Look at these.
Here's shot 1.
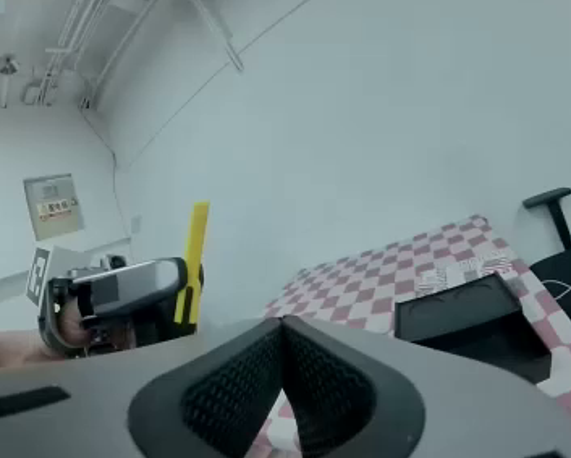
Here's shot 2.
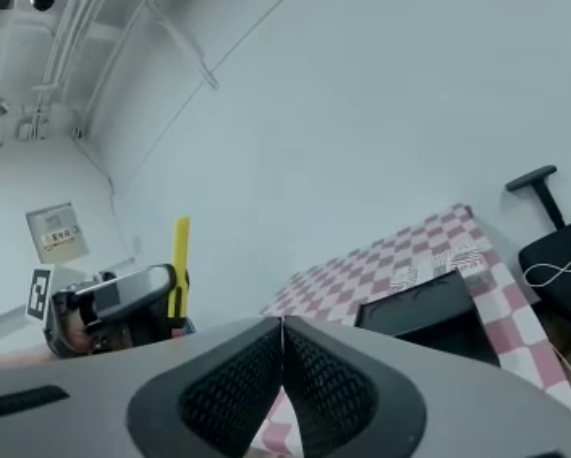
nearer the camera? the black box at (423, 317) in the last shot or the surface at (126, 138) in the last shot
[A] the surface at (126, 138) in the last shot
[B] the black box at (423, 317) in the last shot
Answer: B
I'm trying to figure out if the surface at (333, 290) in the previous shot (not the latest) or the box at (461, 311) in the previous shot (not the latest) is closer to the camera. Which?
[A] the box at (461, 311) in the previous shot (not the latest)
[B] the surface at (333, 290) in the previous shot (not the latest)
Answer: A
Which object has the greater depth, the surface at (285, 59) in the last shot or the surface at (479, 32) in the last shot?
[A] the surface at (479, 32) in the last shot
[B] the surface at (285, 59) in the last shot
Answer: B
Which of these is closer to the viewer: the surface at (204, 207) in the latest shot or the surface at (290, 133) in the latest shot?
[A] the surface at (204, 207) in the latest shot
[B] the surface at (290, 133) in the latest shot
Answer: B
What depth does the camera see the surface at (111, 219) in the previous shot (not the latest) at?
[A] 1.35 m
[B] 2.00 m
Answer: B
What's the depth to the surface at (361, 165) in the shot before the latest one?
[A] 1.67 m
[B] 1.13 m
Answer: B
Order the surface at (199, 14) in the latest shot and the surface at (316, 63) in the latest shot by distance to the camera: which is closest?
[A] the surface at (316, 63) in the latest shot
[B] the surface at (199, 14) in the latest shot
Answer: A
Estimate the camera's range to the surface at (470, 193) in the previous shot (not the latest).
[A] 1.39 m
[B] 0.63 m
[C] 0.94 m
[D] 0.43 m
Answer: C
